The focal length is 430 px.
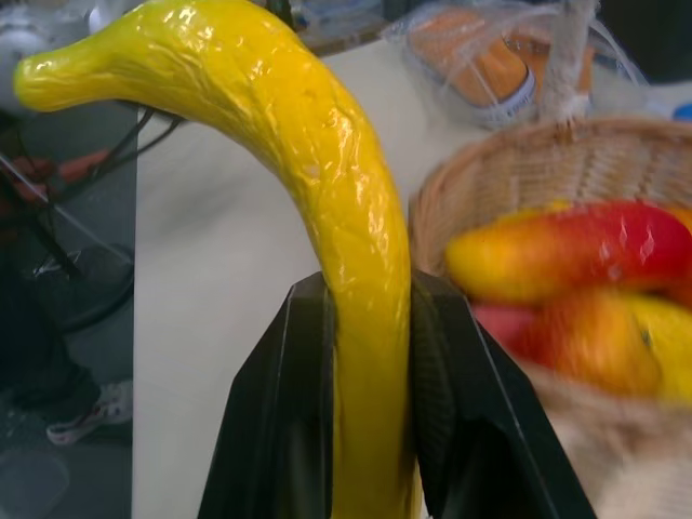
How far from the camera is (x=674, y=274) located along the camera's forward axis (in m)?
0.21

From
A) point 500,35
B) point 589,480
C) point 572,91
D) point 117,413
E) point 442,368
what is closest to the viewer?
point 442,368

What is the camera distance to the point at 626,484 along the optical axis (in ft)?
0.54

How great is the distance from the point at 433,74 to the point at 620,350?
0.42 m

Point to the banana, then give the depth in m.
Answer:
(324,205), 0.081 m

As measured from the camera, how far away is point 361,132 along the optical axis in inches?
3.28

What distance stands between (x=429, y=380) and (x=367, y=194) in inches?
1.38

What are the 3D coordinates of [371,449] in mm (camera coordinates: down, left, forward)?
(35, -6, 77)

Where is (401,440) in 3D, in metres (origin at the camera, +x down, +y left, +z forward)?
(0.033, -0.011, 0.077)

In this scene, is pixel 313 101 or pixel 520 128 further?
pixel 520 128

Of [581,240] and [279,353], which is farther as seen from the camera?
[581,240]

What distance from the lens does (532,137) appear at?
264 mm

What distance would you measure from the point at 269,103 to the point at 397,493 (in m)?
0.08

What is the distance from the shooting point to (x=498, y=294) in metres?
0.21

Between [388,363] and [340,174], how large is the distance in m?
0.04

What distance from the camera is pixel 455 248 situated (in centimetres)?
21.7

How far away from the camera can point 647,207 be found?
0.720 ft

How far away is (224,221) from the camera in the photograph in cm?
40.2
